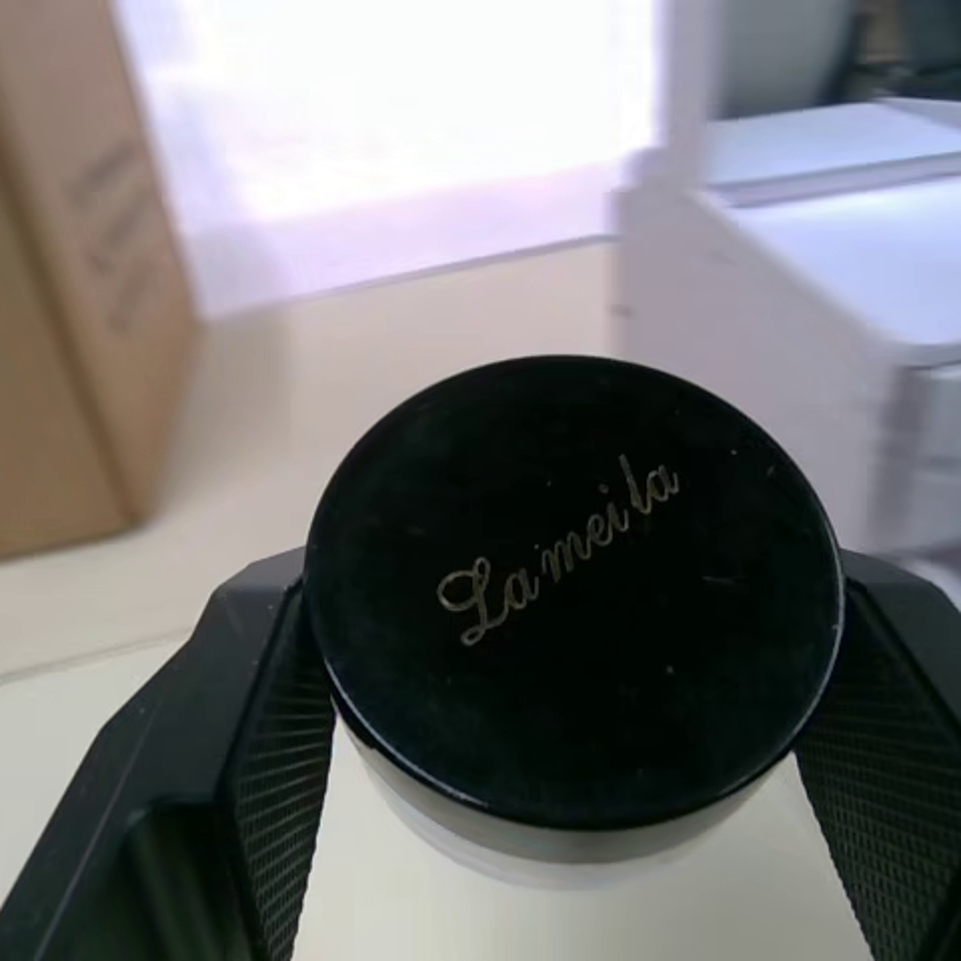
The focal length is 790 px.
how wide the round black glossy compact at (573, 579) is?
approx. 0.047 metres
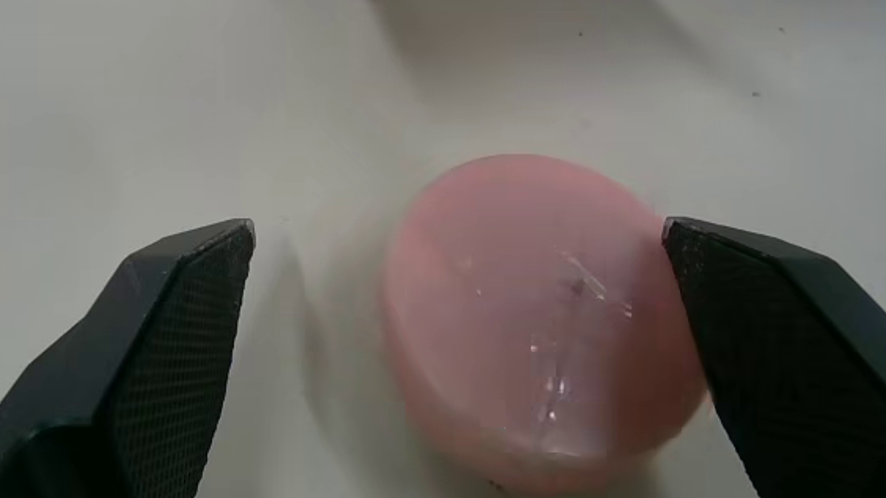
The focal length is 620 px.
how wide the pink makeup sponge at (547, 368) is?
approx. 0.045 metres
